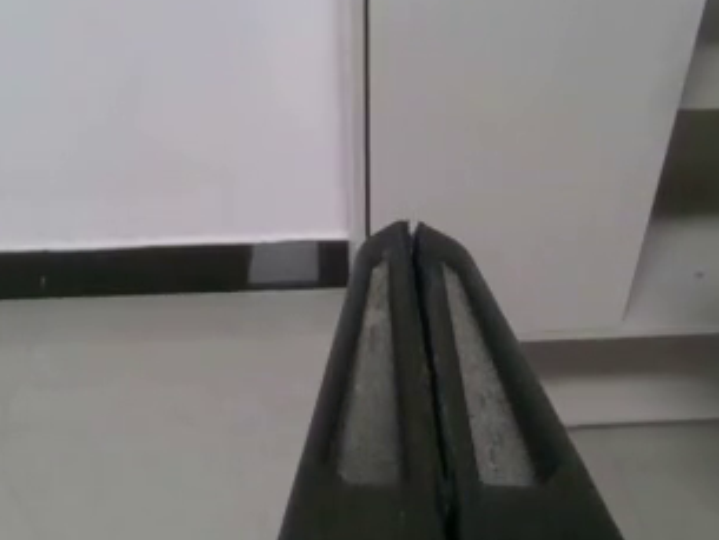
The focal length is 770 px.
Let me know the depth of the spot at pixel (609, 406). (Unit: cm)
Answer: 68.7 centimeters.
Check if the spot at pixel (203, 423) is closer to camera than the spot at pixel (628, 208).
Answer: No.
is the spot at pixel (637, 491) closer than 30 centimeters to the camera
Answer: No.
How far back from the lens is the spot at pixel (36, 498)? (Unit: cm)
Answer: 61.6 centimeters.
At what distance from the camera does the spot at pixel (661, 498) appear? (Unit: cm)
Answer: 62.8 centimeters.
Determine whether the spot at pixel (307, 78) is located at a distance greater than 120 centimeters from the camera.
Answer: No.
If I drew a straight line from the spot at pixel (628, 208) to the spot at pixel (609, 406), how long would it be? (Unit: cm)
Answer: 22.7 centimeters.
